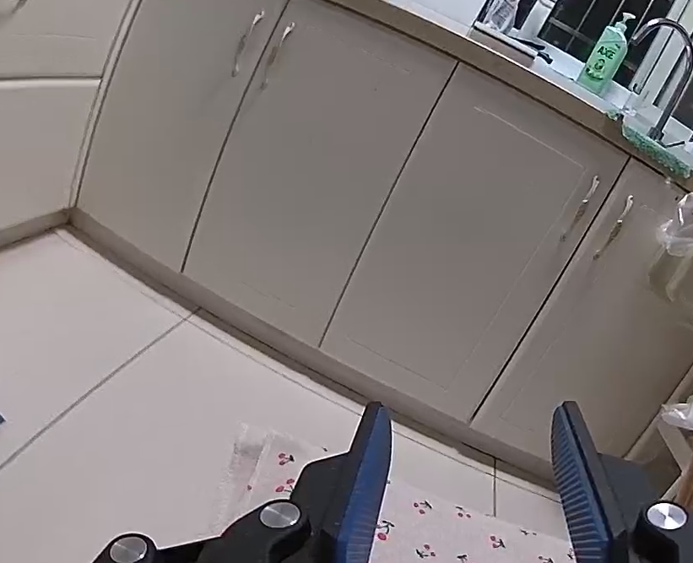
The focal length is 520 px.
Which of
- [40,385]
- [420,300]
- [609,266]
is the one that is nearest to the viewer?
[40,385]

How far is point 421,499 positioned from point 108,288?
3.340ft

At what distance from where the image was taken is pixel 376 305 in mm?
1090

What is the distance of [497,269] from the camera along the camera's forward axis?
0.992 metres

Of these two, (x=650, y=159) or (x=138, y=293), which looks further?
(x=138, y=293)

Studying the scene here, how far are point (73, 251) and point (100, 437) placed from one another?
1.951 feet

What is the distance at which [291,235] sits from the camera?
1.093 metres

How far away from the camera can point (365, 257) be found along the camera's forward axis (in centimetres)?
106.4

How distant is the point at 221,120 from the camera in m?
1.054

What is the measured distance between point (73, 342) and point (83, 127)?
518 mm

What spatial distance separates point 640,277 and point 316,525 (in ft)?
3.284

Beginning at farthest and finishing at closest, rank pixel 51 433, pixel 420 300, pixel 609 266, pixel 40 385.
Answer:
1. pixel 420 300
2. pixel 609 266
3. pixel 40 385
4. pixel 51 433

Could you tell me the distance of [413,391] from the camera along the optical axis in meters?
1.136

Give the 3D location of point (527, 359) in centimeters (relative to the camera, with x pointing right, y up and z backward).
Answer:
(37.4, -16.5, -102.8)

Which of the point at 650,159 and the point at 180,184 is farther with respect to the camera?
the point at 180,184

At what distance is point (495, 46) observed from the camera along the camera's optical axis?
4.478 feet

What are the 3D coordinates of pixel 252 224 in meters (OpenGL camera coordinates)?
(-0.205, 0.120, -1.110)

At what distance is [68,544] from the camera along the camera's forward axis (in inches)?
22.96

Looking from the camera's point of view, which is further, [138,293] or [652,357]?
[138,293]

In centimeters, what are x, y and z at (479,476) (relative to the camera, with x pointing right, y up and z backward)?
(28.2, -43.8, -107.9)

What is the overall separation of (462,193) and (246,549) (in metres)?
0.949

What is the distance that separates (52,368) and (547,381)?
99.7 cm

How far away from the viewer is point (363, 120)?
97.8 cm
